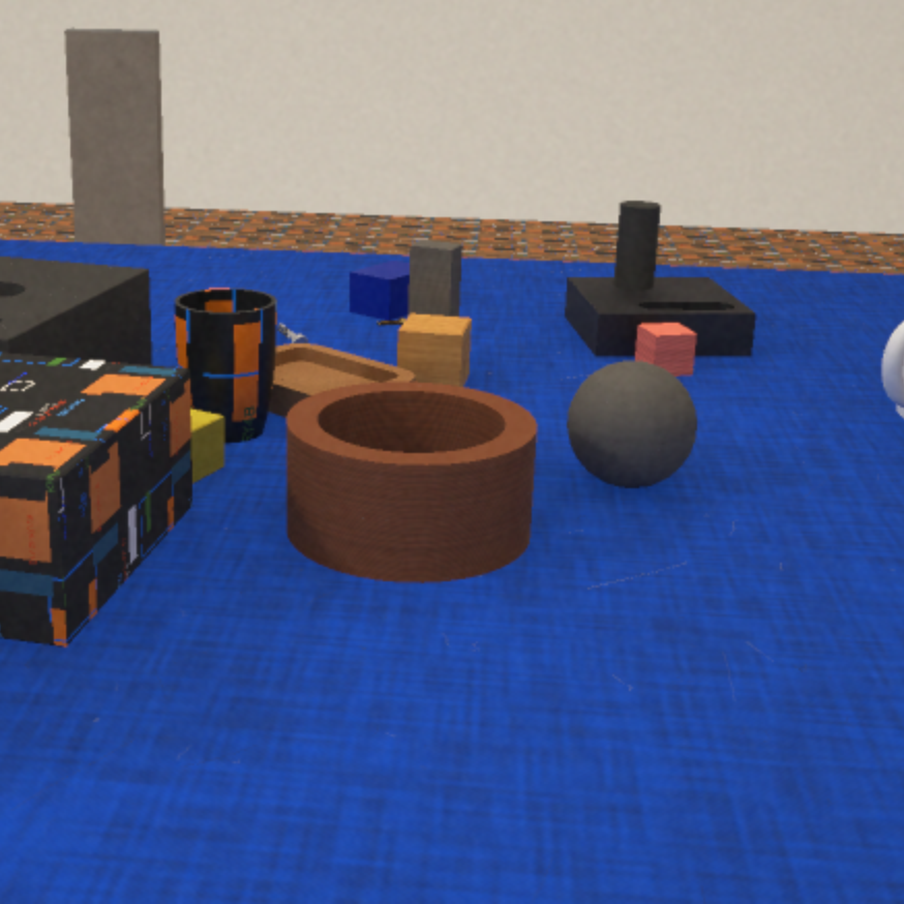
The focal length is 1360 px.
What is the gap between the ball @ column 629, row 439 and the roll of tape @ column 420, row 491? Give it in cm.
4
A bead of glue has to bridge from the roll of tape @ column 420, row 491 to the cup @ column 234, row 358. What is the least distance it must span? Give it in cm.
7
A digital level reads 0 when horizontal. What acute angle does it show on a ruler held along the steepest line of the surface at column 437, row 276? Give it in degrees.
90
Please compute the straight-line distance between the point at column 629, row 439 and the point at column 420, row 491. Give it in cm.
12
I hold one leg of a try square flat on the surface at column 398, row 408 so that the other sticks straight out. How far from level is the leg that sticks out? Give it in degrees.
0
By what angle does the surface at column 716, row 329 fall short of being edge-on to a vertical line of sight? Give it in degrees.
0
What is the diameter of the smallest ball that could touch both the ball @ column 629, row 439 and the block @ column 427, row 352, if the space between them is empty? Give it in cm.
11
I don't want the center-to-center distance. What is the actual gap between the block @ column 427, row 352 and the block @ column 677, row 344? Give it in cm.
10
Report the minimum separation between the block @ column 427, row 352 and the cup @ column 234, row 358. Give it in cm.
9
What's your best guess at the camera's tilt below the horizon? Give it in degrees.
20
